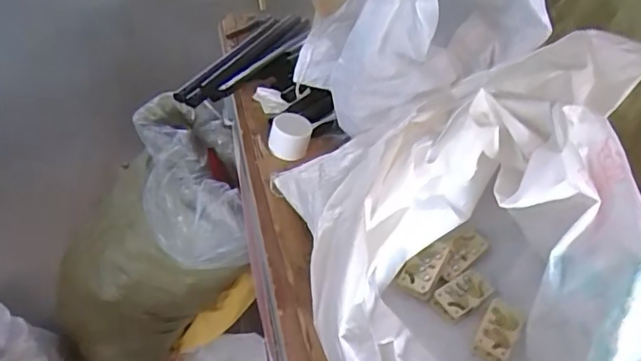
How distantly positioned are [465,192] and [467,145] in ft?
0.535

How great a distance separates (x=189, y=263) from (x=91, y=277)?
0.917 ft

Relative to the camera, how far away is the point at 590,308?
512 mm

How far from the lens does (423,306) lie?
0.673 m

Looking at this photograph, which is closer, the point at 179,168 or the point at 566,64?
the point at 566,64

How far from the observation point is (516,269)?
699 mm

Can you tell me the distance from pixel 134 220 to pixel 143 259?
9.3 cm

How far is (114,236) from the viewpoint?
1245mm

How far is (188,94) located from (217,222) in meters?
0.319

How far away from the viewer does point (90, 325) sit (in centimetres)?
131.0

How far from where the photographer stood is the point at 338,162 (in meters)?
0.685

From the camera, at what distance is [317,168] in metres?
0.699

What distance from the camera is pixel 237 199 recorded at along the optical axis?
112.4 cm

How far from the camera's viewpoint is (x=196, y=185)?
1142 millimetres

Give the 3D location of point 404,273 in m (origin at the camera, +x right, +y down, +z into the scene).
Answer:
(0.108, 0.120, 0.684)

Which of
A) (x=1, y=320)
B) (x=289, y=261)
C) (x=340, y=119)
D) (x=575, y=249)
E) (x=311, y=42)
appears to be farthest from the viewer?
(x=1, y=320)

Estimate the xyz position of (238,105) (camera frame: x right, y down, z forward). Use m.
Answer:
(-0.149, -0.136, 0.957)

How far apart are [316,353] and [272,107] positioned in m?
0.494

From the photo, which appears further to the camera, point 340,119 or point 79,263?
point 79,263

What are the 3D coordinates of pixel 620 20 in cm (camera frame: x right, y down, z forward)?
(42.5, -22.7, 76.4)

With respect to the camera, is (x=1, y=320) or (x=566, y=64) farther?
(x=1, y=320)

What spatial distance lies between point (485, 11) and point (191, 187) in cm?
68.9

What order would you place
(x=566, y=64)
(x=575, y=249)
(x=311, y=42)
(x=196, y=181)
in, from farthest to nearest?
(x=196, y=181) > (x=311, y=42) > (x=566, y=64) > (x=575, y=249)
